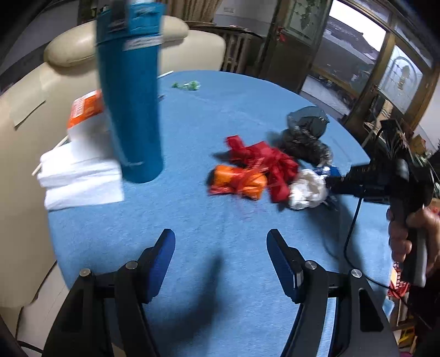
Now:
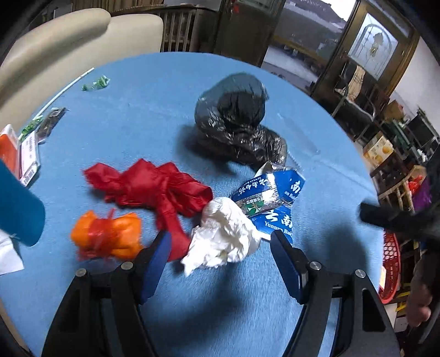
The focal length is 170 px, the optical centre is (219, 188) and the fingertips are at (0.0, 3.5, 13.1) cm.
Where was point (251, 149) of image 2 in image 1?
[317, 150]
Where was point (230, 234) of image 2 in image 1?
[314, 185]
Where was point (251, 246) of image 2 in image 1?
[323, 192]
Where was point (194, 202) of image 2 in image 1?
[289, 171]
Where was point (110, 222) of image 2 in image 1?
[246, 170]
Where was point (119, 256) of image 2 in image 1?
[247, 192]
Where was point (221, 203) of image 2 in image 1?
[308, 170]
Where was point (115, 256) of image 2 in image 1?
[244, 192]
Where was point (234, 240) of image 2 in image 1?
[315, 189]
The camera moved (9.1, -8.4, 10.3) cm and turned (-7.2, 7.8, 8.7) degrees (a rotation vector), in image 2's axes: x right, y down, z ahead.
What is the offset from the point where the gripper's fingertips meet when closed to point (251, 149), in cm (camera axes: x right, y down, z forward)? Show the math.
Match in image 1: (317, 150)
Lens distortion: too large to triangulate
Estimated depth ≈ 17.3 cm
Right of the camera ≈ 3.4 cm
Down from the camera ≈ -4.2 cm
Offset = (right, down, depth) − fingertips = (3.4, -4.2, 17.3) − (0.0, 3.5, 13.1) = (3.4, -7.7, 4.2) cm
Between the fingers? no
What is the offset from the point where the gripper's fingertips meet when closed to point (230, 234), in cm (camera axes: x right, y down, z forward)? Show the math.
Match in image 1: (314, 185)
Lens distortion: noticeable, but triangulation still works here
Corrected for the turn = (314, 185) rotated by (7.2, -7.8, -8.7) degrees = (284, 152)
Disparity in y = 152 − 234 = -82 px
Pixels from centre = 152 − 188 = -36 px
Depth = (focal length × move down − pixels from centre × move ahead) / disparity = (170 × (-8.4) − (-36) × 10.3) / (-82) = (-1428 − (-370.8)) / (-82) = -1057.2 / (-82) = 12.9 cm
Right of the camera = (x − centre x) × depth / focal length = (230 − 219) × 12.9 / 170 = 0.8 cm
Down from the camera = (y − centre y) × depth / focal length = (234 − 188) × 12.9 / 170 = 3.5 cm
Offset = (right, down, depth) − fingertips = (0.8, 3.5, 12.9) − (0.0, 3.5, 13.1) = (0.8, 0.0, -0.2) cm
Between the fingers? yes
